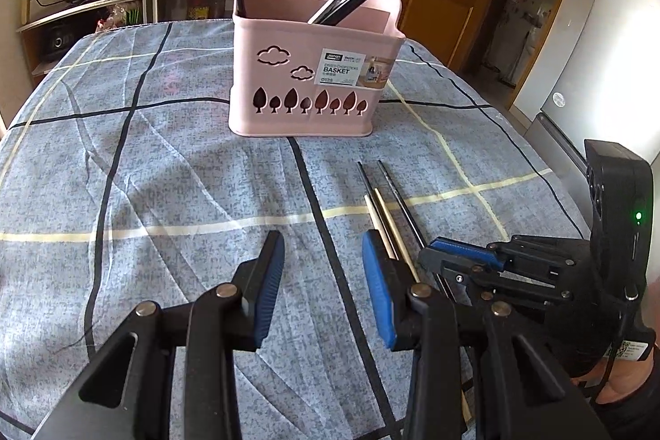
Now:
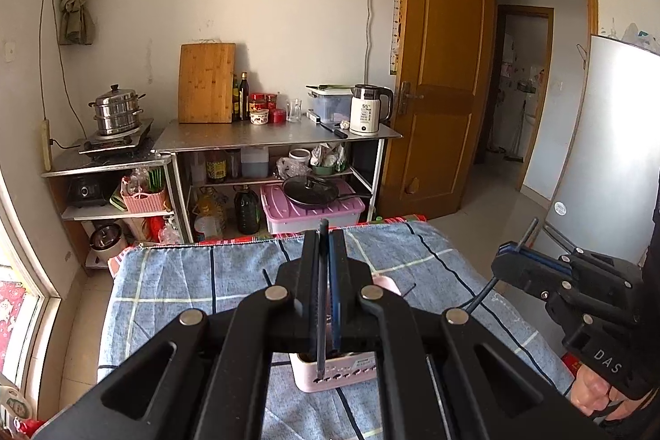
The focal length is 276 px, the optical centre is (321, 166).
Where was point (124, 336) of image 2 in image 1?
[43, 94]
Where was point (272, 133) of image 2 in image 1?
out of view
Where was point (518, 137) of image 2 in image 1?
[515, 65]
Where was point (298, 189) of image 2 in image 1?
hidden
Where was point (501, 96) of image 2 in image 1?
[505, 17]
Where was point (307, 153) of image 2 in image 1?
hidden
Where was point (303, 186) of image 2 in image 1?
hidden
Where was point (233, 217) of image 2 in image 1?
hidden
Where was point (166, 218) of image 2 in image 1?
hidden
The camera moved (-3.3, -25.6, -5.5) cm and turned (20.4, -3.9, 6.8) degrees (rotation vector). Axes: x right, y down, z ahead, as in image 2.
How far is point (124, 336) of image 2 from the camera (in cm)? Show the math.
Same point in image 1: (43, 94)
Lens distortion: too large to triangulate
Depth by eye: about 30.8 cm
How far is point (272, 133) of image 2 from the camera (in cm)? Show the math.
Same point in image 1: out of view, so can't triangulate
Depth by eye: about 130.7 cm
